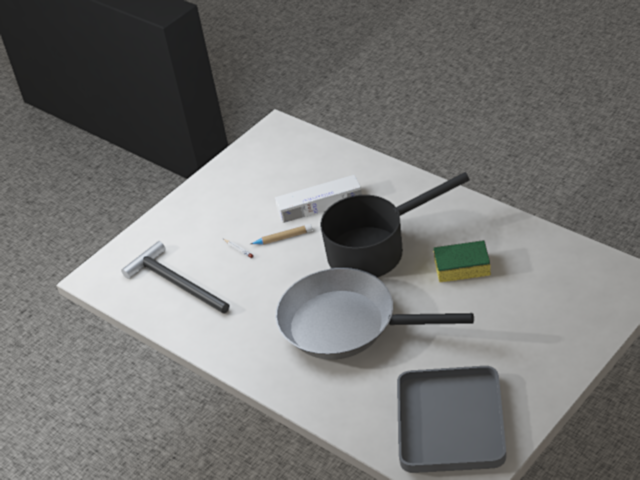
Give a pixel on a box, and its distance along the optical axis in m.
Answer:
[315, 198], 2.875 m

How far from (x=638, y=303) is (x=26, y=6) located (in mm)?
2370

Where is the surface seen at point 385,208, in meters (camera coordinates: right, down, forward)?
(0.141, -0.068, 2.775)

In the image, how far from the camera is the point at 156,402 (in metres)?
3.426

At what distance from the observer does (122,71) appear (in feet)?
13.010

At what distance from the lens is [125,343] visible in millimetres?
3603

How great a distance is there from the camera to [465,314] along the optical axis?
8.233ft

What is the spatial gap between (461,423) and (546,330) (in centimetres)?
28.7

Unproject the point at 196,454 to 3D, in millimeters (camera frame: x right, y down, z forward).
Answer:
(-314, 545, 3279)

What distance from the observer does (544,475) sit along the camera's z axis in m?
3.094

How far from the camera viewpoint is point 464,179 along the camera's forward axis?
2.738 metres

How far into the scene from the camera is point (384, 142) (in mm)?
4119

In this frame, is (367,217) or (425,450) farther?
(367,217)

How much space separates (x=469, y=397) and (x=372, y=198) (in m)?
0.538

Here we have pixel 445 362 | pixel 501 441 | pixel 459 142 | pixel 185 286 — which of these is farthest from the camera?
pixel 459 142

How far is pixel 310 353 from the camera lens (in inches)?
100.44

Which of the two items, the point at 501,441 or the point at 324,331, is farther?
the point at 324,331

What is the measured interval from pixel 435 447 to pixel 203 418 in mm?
1124

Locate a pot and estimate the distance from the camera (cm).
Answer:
(371, 228), 283.2 cm
